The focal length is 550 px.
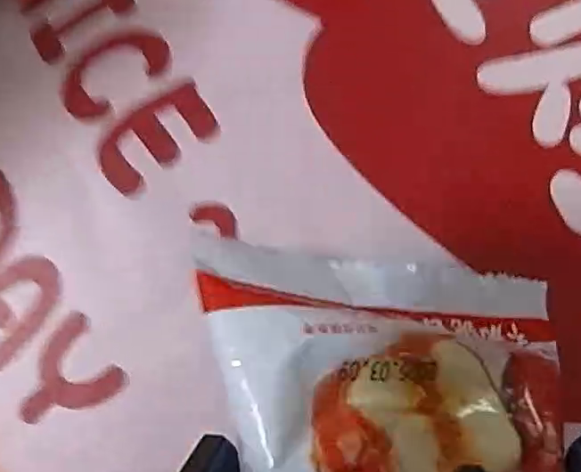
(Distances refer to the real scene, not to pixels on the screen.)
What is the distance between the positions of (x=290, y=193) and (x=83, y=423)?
7.8cm

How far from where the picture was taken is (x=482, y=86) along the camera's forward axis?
0.142 metres

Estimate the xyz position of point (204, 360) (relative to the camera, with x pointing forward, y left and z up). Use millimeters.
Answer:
(129, 21, -29)

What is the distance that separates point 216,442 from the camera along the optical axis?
0.352 ft

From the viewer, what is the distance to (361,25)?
143mm

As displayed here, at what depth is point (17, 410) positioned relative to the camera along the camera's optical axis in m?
0.125

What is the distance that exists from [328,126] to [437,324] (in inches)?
2.39

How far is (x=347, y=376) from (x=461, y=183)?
0.221ft

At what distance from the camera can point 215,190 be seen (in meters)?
0.135

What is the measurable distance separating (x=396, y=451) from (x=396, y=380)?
13mm

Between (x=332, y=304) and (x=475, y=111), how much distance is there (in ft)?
0.231

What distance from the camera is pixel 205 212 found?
0.134 meters

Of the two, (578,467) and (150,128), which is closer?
(578,467)

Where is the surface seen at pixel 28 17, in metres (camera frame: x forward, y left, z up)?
(0.141, 0.081, 0.066)

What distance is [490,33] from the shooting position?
0.476ft

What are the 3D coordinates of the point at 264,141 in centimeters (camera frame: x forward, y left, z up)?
(13.8, 0.7, 2.4)

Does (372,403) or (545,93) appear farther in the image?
(545,93)

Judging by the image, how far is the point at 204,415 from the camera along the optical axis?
0.127 metres

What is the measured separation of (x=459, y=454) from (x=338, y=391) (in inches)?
0.97

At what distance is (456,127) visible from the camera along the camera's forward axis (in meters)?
0.140

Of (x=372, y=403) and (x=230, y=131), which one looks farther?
(x=230, y=131)
